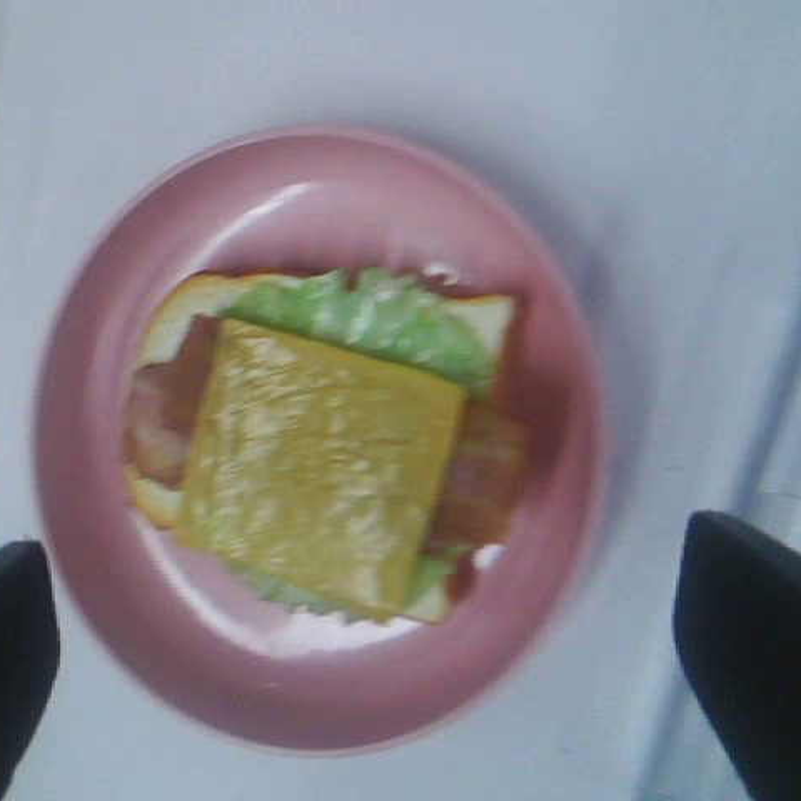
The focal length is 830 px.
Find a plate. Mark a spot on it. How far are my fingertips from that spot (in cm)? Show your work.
Where the fingertips would meet: pixel (352, 587), depth ≈ 12.0 cm
Plate: pixel (289, 199), depth ≈ 28.9 cm
Forward = object depth − fingertip depth = 28.9 − 12.0 = 16.9 cm
Right of the fingertips ≈ -2.2 cm
Down from the fingertips ≈ -9.0 cm
Distance = √(forward² + right² + down²) = √(16.9² + (-2.2)² + (-9.0)²) = 19.3 cm
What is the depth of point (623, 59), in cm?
26.2
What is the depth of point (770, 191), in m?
0.251
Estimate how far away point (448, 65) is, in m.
0.281
